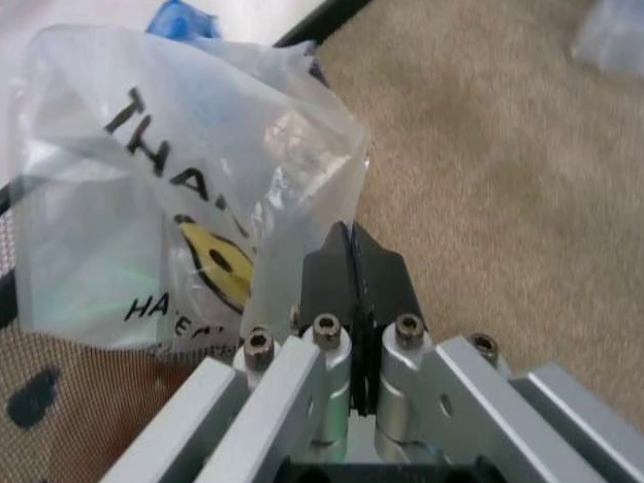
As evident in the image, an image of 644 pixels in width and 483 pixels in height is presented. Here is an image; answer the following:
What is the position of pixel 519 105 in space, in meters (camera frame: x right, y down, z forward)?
(0.297, -0.153, 0.506)

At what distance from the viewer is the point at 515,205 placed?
1.449 ft

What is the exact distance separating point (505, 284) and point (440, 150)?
0.563 ft

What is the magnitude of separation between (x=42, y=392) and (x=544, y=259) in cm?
63.1

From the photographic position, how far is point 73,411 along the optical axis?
0.40m

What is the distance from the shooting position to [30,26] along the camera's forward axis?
1.061ft

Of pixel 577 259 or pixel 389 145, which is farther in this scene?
pixel 389 145

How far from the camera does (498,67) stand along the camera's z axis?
1.783 feet

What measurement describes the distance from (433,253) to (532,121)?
0.731 ft

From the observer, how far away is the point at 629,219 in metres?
0.41

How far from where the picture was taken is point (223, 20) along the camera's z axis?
46.6 cm

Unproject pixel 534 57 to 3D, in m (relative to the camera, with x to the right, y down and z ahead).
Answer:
(0.340, -0.221, 0.540)

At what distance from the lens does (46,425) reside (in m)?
0.40

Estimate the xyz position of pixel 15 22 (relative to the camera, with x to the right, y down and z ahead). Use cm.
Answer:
(-29.0, -15.6, 31.4)

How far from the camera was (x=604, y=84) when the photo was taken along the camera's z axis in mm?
502

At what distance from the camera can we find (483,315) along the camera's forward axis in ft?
1.30

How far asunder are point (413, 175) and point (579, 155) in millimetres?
221

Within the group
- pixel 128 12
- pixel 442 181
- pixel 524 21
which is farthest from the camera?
pixel 524 21

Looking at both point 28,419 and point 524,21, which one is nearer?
point 28,419

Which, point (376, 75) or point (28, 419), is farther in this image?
point (376, 75)

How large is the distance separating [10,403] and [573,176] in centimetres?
75.0

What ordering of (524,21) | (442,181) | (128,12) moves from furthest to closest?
(524,21) → (442,181) → (128,12)

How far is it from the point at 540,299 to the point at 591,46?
1.064 feet
